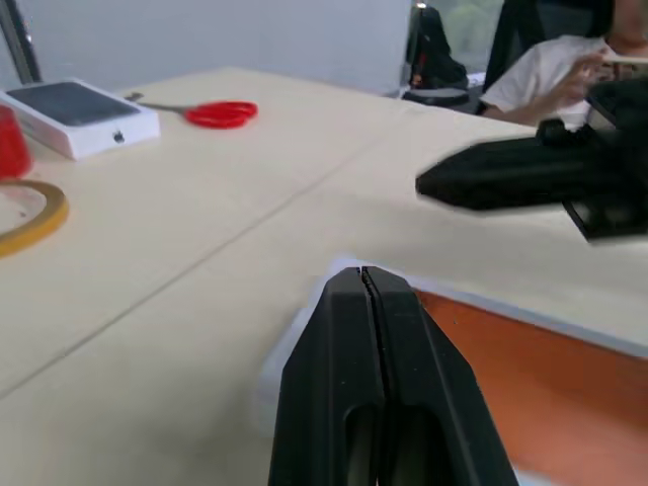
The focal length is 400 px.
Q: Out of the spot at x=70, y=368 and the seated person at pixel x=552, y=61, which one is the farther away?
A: That would be the seated person at pixel x=552, y=61.
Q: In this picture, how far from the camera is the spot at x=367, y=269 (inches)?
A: About 3.6 in.
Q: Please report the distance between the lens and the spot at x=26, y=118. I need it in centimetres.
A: The camera is 40.5 cm from the spot at x=26, y=118.
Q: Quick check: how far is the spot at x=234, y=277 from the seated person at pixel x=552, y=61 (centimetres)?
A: They're about 96.2 cm apart.
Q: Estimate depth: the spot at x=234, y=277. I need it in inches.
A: Depth: 9.8 in.
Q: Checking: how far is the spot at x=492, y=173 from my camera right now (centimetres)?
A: 16.3 cm or so.
